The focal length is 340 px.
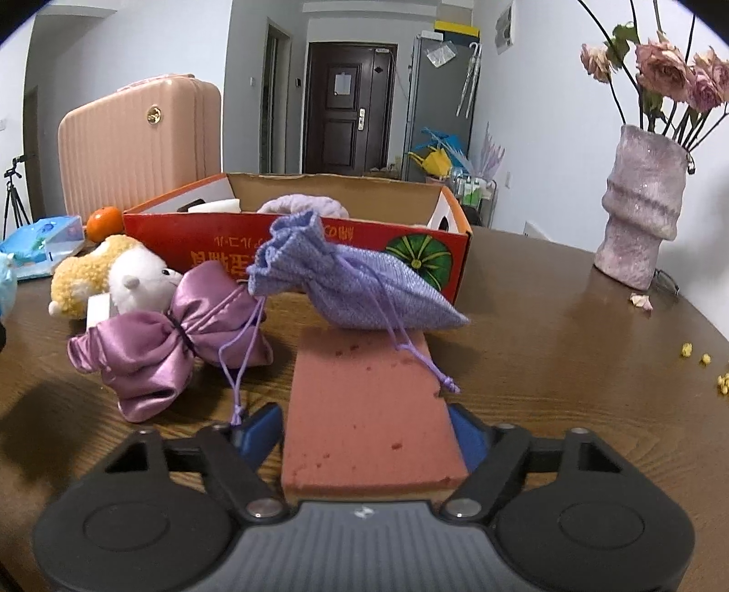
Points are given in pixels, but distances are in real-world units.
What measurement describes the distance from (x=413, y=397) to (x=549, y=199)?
130.0 cm

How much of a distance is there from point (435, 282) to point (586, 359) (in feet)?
0.477

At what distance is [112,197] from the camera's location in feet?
1.341

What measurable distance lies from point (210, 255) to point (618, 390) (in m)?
0.362

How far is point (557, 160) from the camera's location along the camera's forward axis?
1.017 meters

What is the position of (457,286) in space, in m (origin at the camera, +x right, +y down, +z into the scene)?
(0.073, -0.034, 0.264)

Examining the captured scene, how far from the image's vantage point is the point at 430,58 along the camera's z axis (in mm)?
2104

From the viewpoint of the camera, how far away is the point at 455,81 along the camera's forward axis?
2.208 meters

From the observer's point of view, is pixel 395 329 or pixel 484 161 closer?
pixel 395 329

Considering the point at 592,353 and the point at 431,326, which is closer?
the point at 431,326

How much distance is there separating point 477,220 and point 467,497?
1177mm

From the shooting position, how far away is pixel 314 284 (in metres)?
0.156

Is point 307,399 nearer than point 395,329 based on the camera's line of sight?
Yes

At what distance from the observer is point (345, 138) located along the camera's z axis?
4.114 metres

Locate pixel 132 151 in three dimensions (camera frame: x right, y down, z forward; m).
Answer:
(-0.353, -0.267, 0.369)

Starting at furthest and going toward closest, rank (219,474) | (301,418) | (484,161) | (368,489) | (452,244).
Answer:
1. (484,161)
2. (452,244)
3. (301,418)
4. (368,489)
5. (219,474)

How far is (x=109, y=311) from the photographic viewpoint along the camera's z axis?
17.8 cm

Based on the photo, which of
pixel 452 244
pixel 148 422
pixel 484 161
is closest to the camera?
pixel 148 422

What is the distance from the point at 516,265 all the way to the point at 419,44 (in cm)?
282.2

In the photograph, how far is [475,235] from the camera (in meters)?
0.489

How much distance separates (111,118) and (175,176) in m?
0.170

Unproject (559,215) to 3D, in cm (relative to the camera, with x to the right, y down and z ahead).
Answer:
(69.8, -40.9, 103.3)

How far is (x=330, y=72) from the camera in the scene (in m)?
3.577
